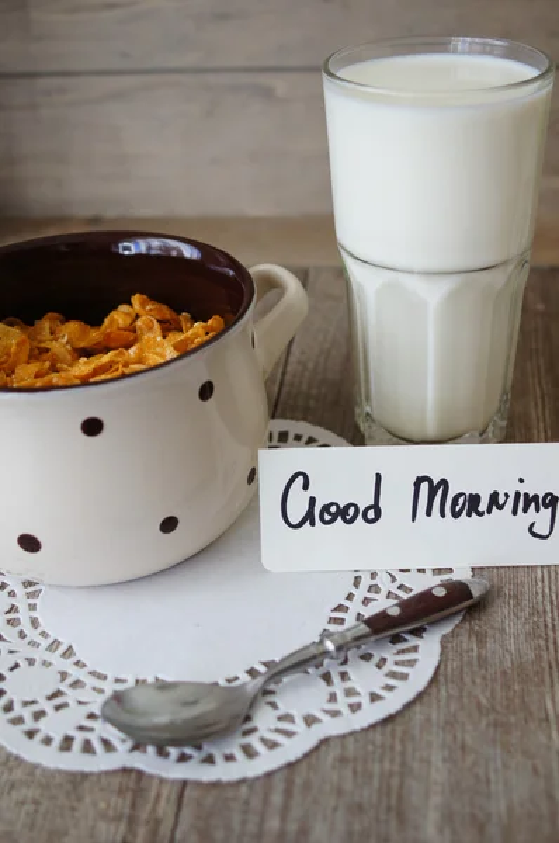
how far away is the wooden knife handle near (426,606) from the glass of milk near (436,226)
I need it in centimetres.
12.9 cm.
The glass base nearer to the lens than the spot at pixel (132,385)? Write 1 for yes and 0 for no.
0
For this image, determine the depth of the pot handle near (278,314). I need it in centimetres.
53.9 cm.
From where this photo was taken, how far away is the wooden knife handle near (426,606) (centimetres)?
47.6 cm.
